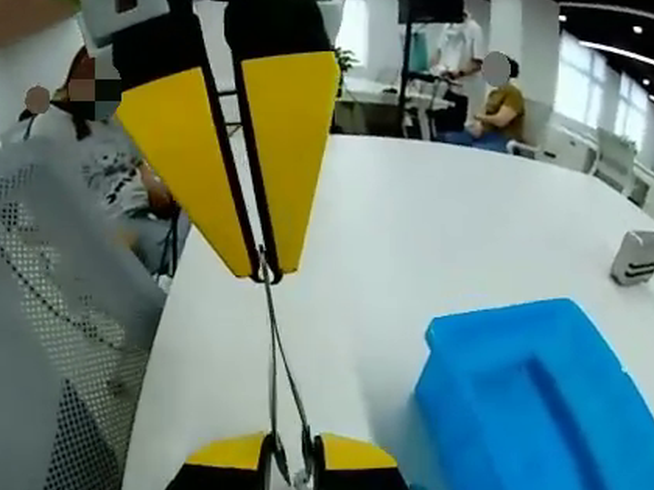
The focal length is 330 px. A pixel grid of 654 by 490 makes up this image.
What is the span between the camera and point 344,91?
2001mm

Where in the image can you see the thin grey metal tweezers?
(277, 361)

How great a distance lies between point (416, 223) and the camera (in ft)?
1.16

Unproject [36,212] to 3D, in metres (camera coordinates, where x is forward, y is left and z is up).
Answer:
(0.138, 0.170, 0.025)

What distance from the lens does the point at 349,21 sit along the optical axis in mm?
3433

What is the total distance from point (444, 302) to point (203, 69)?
0.23 metres

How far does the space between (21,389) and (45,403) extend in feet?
0.05

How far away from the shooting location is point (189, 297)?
0.742ft

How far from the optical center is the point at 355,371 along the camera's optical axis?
18.5 cm

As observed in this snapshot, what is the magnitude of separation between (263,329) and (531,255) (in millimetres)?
301

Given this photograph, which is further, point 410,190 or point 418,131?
point 418,131

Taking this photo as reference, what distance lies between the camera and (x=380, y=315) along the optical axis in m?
0.23

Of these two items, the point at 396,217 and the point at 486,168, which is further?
the point at 486,168

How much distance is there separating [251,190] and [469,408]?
35.3 cm

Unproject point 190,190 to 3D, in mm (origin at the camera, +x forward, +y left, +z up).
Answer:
(60, 26, 11)

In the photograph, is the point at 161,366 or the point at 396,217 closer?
the point at 161,366

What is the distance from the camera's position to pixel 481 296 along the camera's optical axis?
9.99 inches

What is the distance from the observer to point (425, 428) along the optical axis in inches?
6.01
